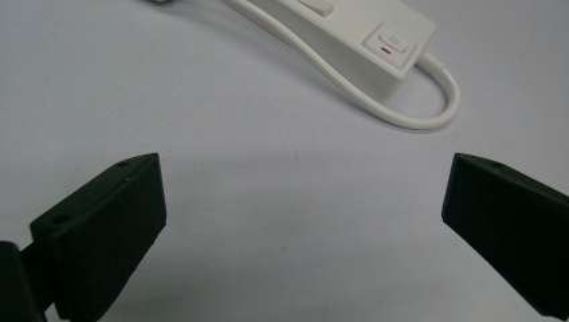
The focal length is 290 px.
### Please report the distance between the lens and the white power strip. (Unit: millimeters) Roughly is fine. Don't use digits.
one hundred seventy-three millimetres

